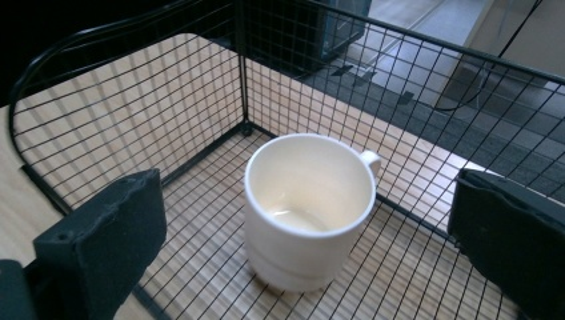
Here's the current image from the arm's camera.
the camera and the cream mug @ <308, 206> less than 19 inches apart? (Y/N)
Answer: Y
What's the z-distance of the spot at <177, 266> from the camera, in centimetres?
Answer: 24.0
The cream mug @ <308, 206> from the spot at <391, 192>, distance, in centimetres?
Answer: 9.7
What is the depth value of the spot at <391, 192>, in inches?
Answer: 11.7
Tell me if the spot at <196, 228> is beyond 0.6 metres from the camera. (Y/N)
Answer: N
